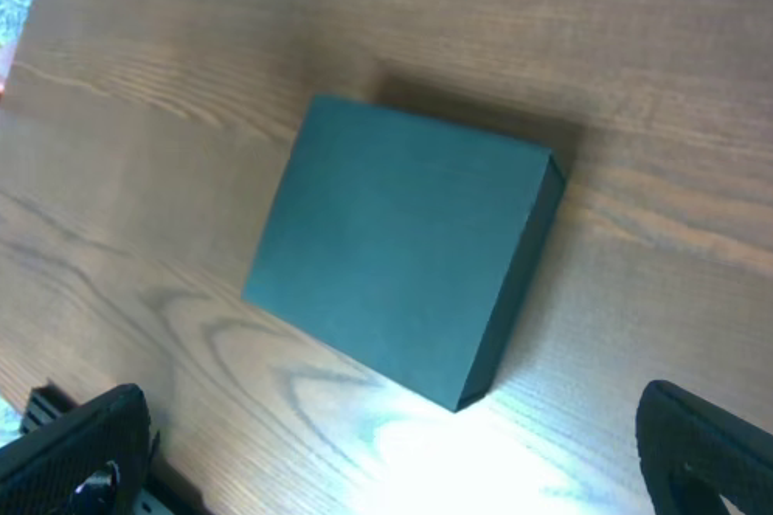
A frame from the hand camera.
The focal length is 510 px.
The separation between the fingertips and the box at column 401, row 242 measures 266 mm.
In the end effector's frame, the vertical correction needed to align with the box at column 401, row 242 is 81 mm down.
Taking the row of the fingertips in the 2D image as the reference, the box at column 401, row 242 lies above it.
